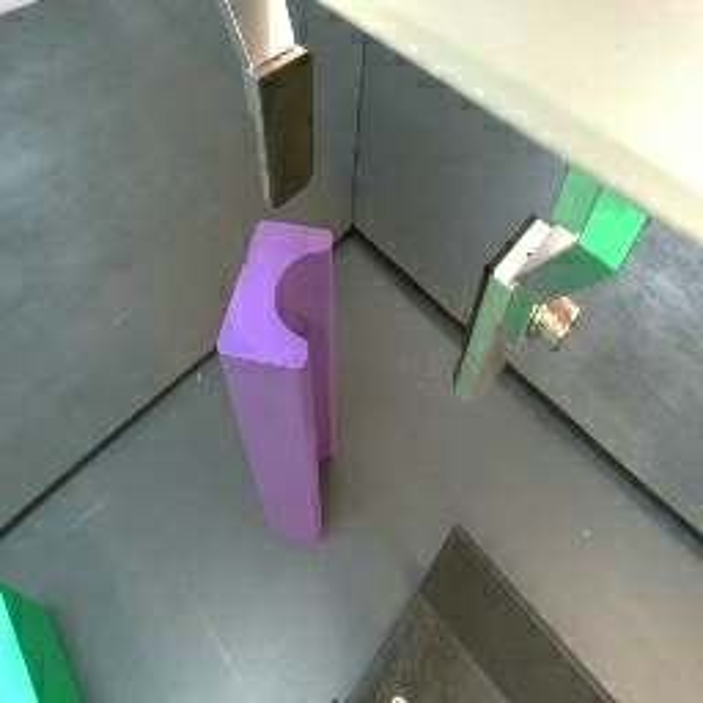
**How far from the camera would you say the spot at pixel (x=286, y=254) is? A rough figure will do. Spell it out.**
Nineteen centimetres

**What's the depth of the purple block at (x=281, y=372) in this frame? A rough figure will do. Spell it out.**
Sixteen centimetres

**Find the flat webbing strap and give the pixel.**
Flat webbing strap not found

